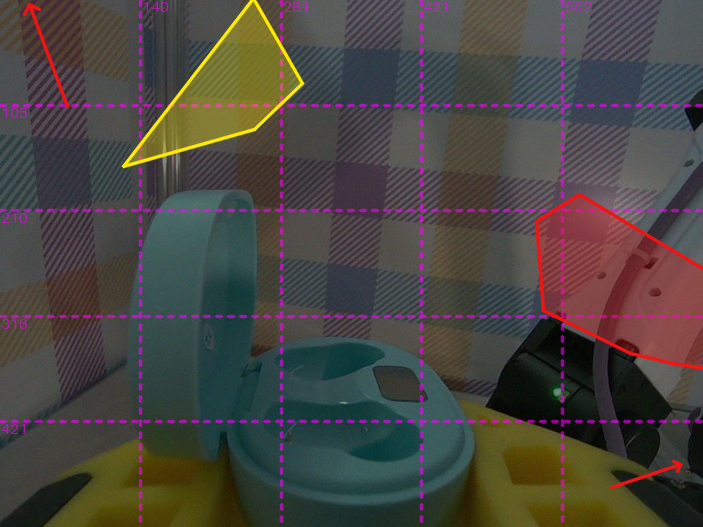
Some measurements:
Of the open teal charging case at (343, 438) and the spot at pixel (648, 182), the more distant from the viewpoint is the spot at pixel (648, 182).
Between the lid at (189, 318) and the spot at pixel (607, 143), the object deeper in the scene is the spot at pixel (607, 143).
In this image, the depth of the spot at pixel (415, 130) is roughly 0.688 m.
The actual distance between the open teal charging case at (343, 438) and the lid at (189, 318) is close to 0.033 m.
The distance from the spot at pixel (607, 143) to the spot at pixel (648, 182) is 0.086 m.
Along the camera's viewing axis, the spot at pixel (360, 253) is 0.751 m out.
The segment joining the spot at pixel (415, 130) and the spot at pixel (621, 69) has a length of 0.303 m.
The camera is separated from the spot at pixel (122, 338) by 0.713 m.
